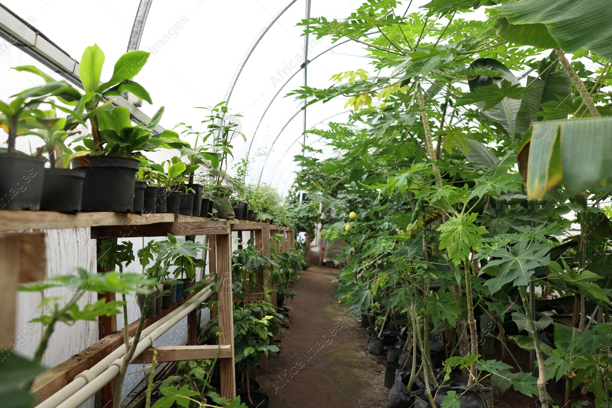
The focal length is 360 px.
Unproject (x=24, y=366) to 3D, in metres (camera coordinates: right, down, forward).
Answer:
(-0.38, 0.22, 0.48)

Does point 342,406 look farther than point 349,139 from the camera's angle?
No

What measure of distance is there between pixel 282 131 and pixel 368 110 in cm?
646

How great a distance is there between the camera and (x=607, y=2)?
1075mm

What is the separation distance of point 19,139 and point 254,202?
289cm

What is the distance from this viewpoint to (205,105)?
12.9 ft

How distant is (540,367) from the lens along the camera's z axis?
65.1 inches

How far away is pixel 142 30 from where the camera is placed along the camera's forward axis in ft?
8.37

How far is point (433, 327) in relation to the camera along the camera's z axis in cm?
341

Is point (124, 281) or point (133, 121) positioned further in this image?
point (133, 121)

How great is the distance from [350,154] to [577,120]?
165 cm

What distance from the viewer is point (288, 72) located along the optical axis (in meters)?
6.18

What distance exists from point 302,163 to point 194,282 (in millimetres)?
1831

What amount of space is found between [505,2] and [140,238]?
2556 millimetres

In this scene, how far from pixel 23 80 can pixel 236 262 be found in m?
1.93

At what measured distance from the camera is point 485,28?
205 centimetres

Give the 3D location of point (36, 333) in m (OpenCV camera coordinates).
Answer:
(-1.06, 0.51, 1.41)

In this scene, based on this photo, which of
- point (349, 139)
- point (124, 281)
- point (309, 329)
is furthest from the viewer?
point (309, 329)

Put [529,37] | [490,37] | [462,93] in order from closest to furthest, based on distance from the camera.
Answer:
[529,37], [490,37], [462,93]

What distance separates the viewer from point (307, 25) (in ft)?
6.66

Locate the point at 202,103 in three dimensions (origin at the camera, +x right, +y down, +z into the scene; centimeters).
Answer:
(-111, -107, 382)

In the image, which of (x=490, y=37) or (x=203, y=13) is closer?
(x=490, y=37)

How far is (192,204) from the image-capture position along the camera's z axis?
6.60 ft
